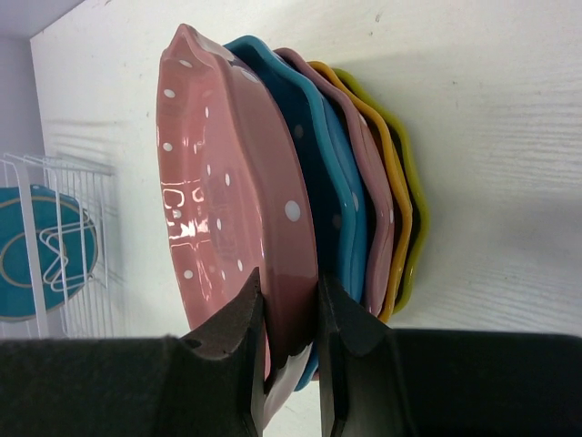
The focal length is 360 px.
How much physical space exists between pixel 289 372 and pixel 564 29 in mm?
183

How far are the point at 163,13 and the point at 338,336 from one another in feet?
1.316

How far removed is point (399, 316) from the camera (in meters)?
0.229

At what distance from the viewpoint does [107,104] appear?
19.29 inches

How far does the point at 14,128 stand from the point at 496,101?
87.2cm

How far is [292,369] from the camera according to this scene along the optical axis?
0.391 ft

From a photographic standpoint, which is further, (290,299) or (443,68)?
(443,68)

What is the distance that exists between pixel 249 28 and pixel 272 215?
23.1cm

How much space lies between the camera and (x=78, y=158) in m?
0.601

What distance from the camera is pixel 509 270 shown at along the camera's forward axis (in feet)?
0.599

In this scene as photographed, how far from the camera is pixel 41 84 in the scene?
68.7 cm

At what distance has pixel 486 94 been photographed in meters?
0.178

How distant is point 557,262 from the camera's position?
0.168m

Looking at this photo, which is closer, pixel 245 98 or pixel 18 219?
pixel 245 98

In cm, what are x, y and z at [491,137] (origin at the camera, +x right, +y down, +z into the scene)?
(9.9, -4.2, 17.9)

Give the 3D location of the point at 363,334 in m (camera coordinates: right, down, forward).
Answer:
(0.015, 0.025, 0.079)

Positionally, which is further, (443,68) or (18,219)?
(18,219)
